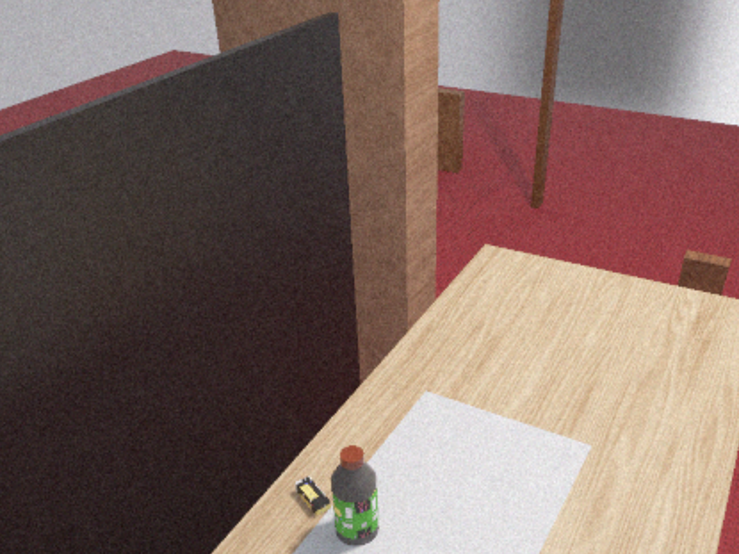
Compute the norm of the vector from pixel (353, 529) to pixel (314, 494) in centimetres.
9.7
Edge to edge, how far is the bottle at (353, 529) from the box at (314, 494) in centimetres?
2.4
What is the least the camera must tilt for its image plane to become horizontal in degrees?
60
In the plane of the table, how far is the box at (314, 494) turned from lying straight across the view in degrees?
56
